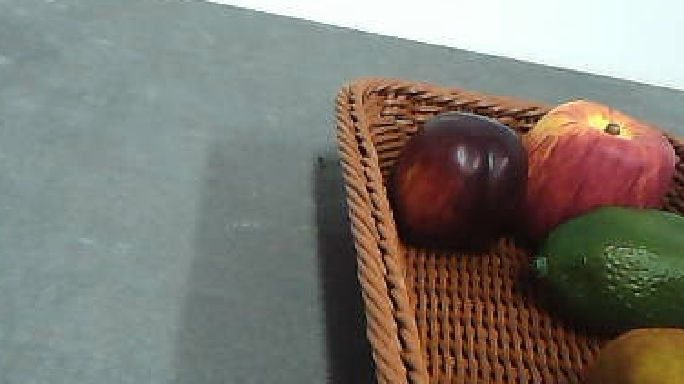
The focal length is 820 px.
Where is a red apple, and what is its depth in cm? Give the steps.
Position in the image: (595, 157)
Edges: (528, 177), (667, 139)
Apparent size = √((667 - 528)² + (177 - 139)²) = 144 px
Physical size ≈ 6.4 cm
Depth = focal length · physical size / apparent size = 820 · 6.4 / 144 = 36.4 cm
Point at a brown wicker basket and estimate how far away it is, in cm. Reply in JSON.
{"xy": [479, 370], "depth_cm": 32.3}
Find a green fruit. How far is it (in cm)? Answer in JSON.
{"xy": [621, 270], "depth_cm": 33.4}
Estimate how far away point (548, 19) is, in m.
0.704
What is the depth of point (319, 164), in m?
0.470
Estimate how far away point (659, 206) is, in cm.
38.3
